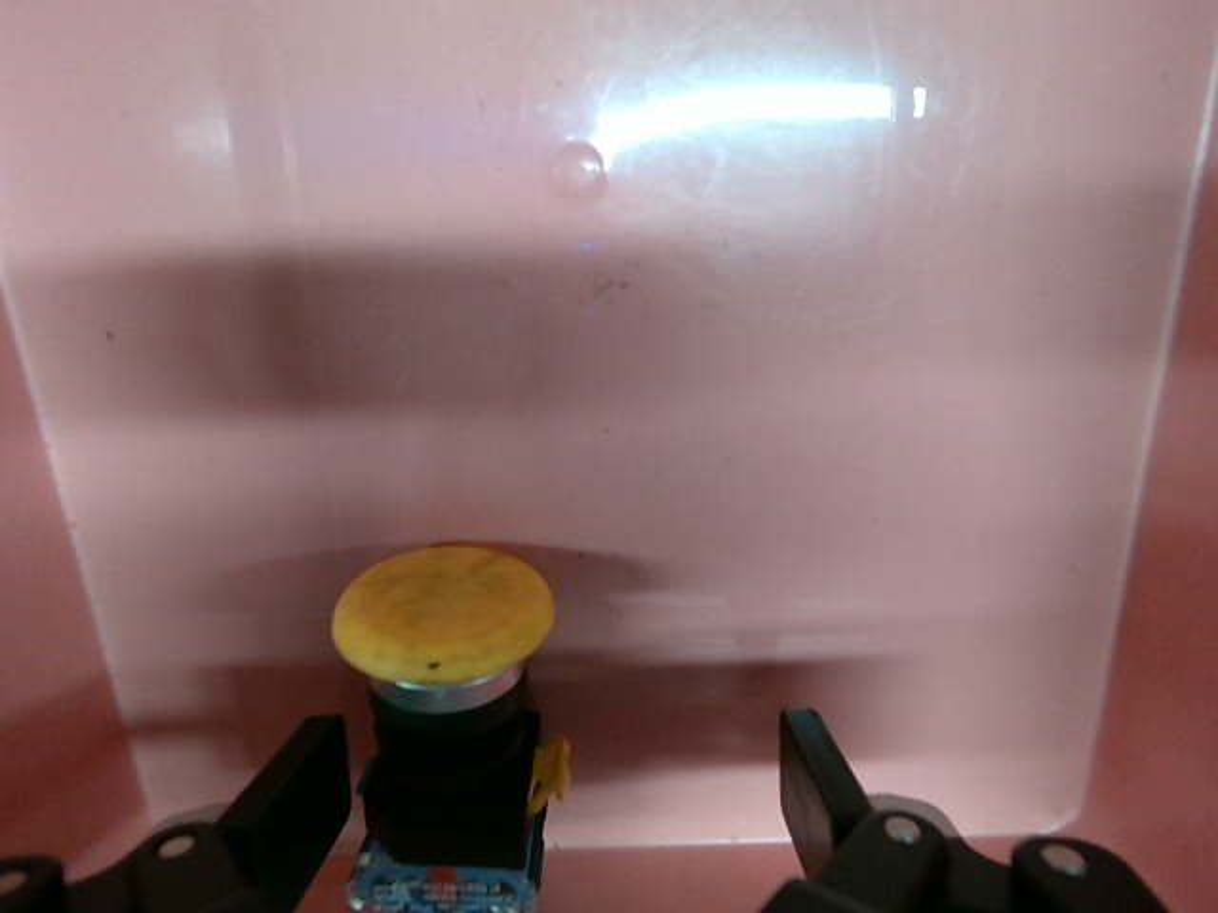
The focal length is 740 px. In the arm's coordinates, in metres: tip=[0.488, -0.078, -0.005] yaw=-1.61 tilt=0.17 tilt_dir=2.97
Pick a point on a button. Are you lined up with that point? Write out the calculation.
Button: at (446, 712)
Going straight down, the gripper lands at: (565, 727)
Gap right in the image ~ -0.018 m
Gap up in the image ~ 0.023 m
Image right, in the arm's axes = (cos(yaw), sin(yaw)) = (cos(-1.61), sin(-1.61)) = (-0.039, -0.999)
Image up, in the arm's axes = (-sin(yaw), cos(yaw)) = (0.999, -0.039)
Move = gap right * image right + gap up * image up = -0.018 * (-0.039, -0.999) + 0.023 * (0.999, -0.039) = (0.024, 0.017) m
Goal = tip + move = (0.488, -0.078) + (0.024, 0.017) = (0.512, -0.061) m
Distance to move = sqrt(0.024**2 + 0.017**2) = 0.029 m
Lined up (within 0.02 m)? 0.029 >= 0.02, so no
